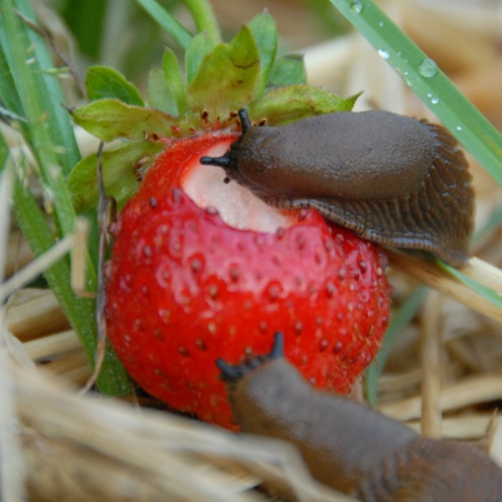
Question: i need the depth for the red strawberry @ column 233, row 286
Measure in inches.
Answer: 5.8 in

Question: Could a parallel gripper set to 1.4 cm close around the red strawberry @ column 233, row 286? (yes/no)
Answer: no

